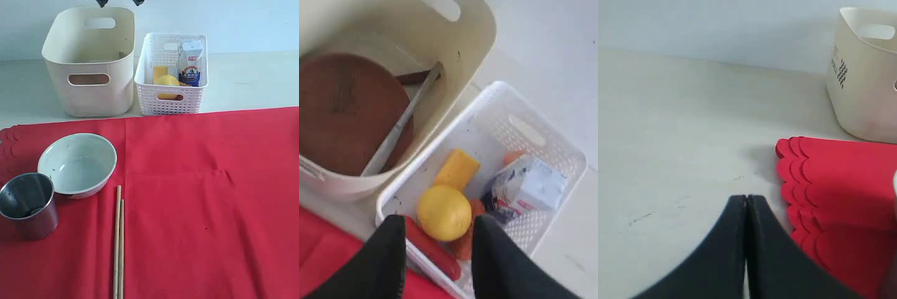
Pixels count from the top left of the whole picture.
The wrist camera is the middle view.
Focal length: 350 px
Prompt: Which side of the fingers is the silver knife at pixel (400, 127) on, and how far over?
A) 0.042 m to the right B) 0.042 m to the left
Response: B)

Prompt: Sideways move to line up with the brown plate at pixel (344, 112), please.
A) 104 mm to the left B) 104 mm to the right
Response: A)

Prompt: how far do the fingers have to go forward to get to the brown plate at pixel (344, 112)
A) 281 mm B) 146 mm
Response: A)

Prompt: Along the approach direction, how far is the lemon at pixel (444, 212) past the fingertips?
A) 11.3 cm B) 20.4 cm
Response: B)

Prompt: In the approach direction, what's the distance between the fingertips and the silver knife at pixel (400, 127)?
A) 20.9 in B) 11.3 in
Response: B)

